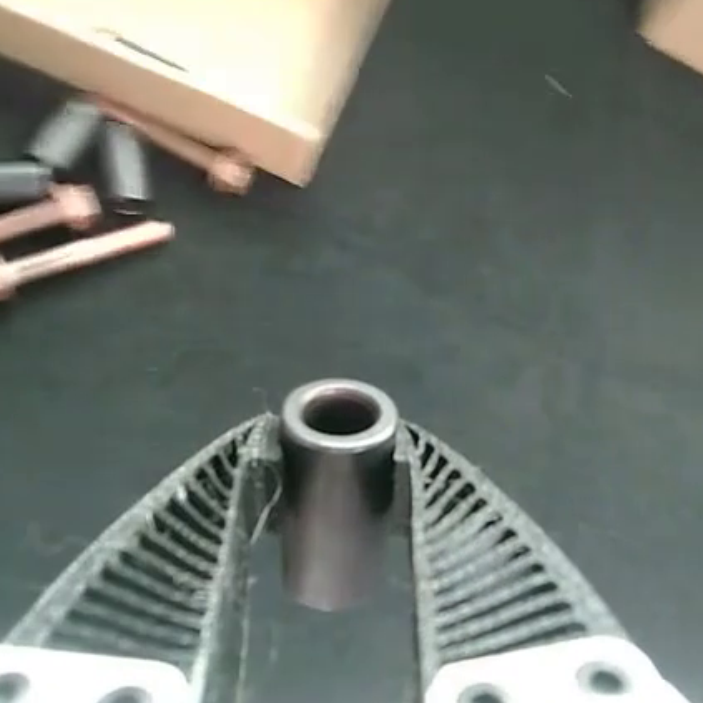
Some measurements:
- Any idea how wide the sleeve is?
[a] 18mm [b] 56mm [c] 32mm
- [a] 18mm
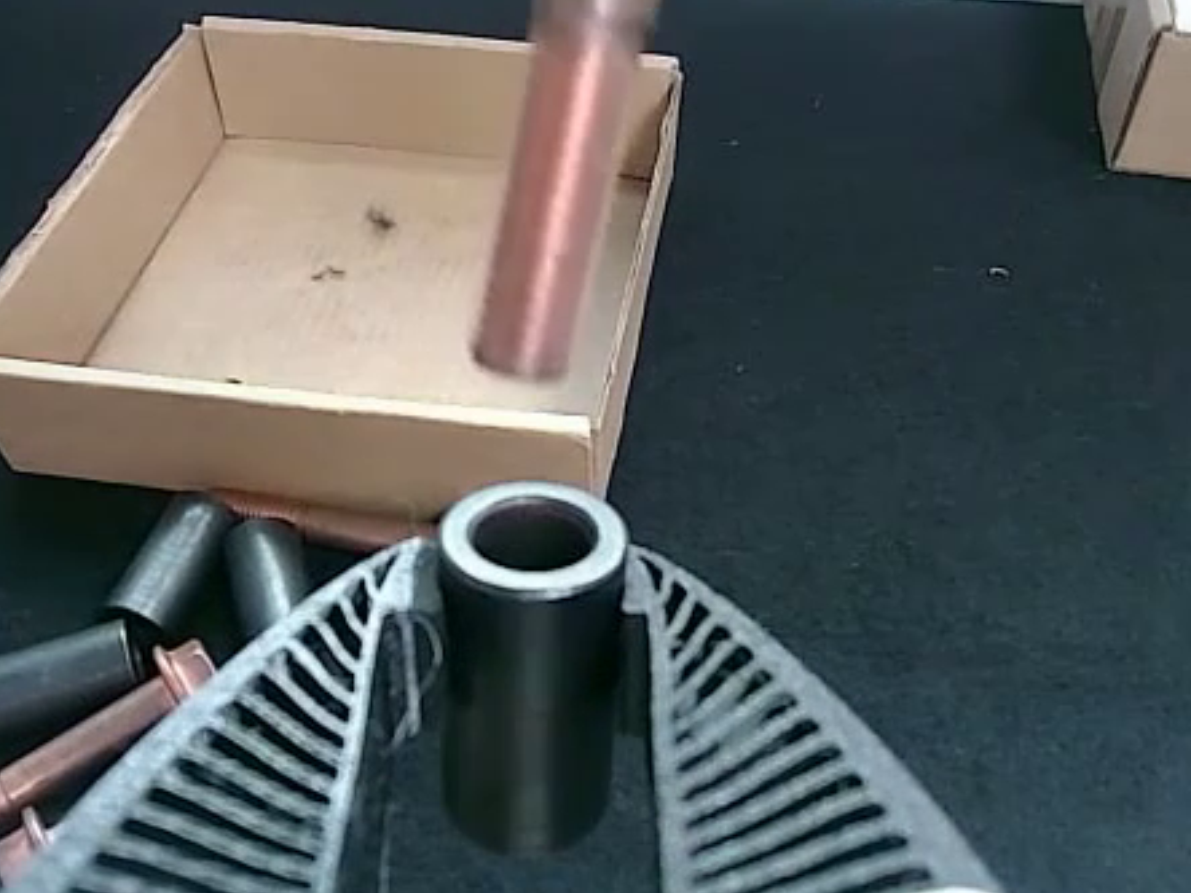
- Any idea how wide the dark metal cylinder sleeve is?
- 17mm.
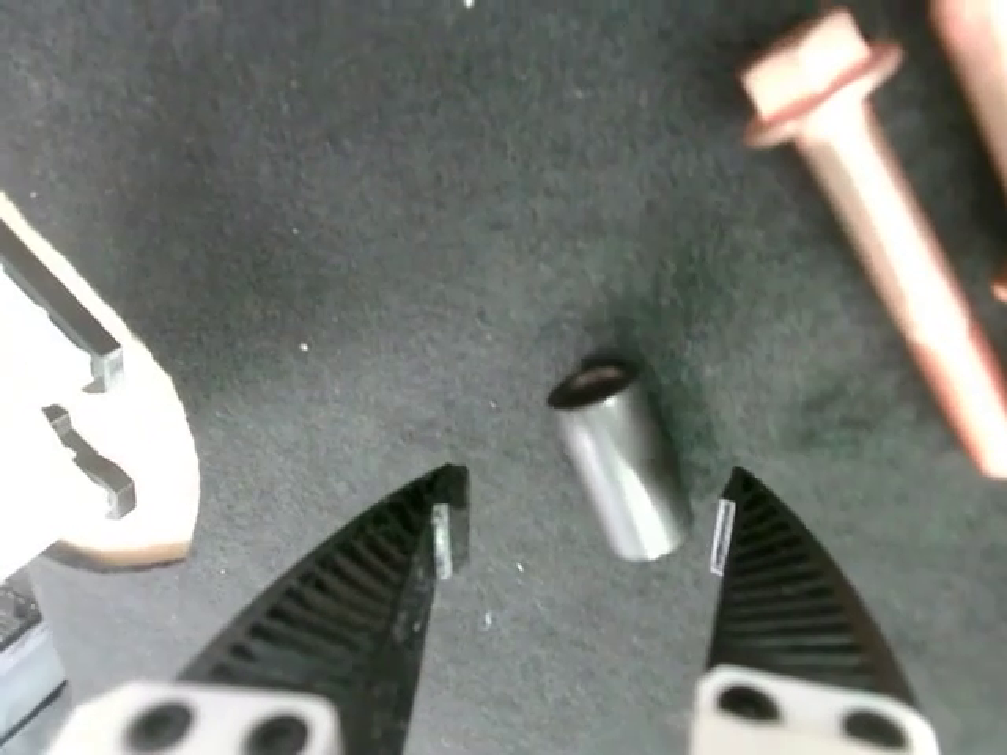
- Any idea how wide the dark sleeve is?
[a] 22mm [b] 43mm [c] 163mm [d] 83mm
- [a] 22mm
